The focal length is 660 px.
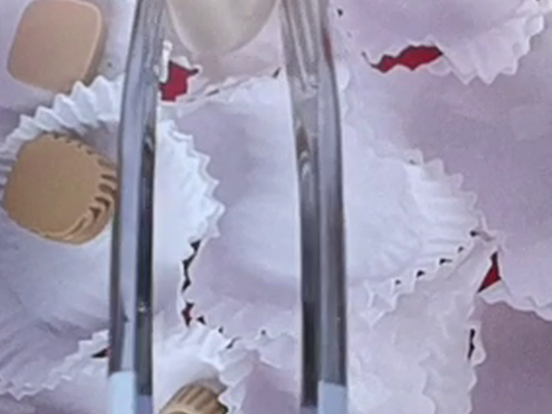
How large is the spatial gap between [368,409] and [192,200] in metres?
0.064

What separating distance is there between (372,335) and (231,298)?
0.112ft

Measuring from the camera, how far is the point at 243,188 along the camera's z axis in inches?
6.15

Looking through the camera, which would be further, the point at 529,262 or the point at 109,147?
the point at 109,147

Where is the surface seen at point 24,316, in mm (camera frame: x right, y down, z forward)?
(-69, 30, 170)

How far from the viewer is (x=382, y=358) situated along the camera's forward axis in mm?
145

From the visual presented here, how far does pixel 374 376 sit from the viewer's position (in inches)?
5.70

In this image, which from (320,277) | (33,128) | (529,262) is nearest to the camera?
(320,277)

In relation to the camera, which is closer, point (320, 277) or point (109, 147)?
point (320, 277)

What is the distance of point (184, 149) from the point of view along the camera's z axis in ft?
0.507

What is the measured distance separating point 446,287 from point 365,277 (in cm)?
1.9

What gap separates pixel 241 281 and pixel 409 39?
0.069 m

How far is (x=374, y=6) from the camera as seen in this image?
15.0 cm

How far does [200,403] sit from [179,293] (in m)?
0.029

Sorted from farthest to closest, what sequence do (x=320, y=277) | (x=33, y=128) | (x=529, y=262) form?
(x=33, y=128) > (x=529, y=262) > (x=320, y=277)

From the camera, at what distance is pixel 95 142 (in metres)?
0.165

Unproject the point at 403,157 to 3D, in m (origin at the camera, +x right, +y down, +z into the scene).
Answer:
(0.029, -0.011, 0.147)

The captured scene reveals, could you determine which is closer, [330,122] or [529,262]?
[330,122]

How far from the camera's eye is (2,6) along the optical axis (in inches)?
7.00

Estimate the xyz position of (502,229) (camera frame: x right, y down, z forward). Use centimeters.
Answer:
(5.1, 0.5, 14.3)

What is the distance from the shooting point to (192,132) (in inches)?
6.15

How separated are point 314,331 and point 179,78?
0.317ft

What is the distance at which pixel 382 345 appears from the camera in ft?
0.477
